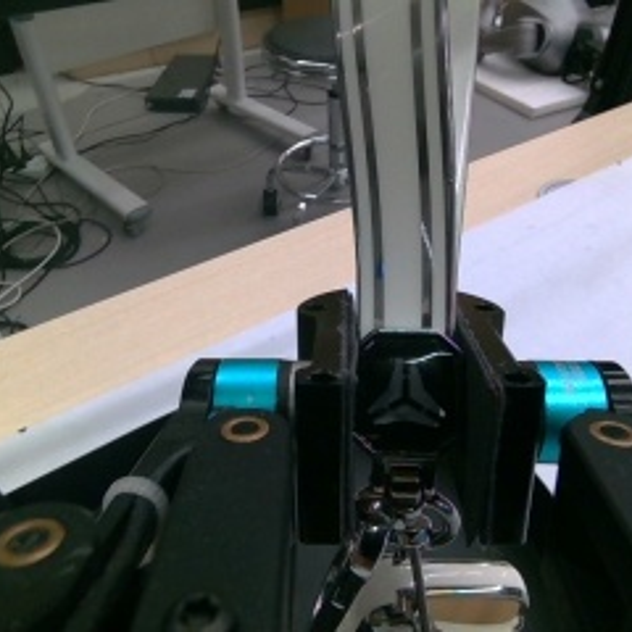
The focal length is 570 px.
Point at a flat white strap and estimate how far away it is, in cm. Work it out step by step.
Pixel: (412, 159)
Edges: (351, 168), (467, 168)
Size in pixels = 467 − 351 = 116 px
Real size ≈ 2.0 cm
Depth = focal length × real size ÷ size in pixels = 570 × 2.0 ÷ 116 = 9.8 cm
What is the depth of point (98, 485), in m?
0.201
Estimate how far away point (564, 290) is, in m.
0.303
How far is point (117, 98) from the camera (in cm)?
211.4
